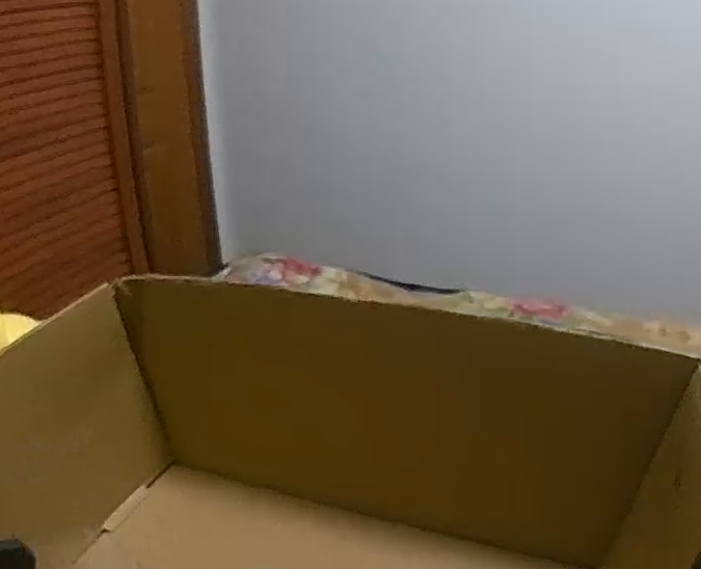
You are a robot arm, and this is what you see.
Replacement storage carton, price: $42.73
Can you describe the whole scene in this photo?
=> A large, open brown cardboard box fills the lower part of the view, and it looks empty in the part that can be seen. Behind it are a colorful floral fabric and a plain pale grey wall. On the left is a reddish-brown slatted wooden panel beside a wooden frame.
Is distance camera to the cardboard box at 404,417 smaller than 500 millimeters? (yes/no)
=> Yes.
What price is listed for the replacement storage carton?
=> The listed price is $42.73.
Between the surface at 243,534 and the surface at 22,269, which is at greater depth?
=> The surface at 22,269.
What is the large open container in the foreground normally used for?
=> It is normally used for packing, storing or shipping things.
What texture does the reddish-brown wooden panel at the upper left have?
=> It is covered in horizontal slats, like a louvered door.
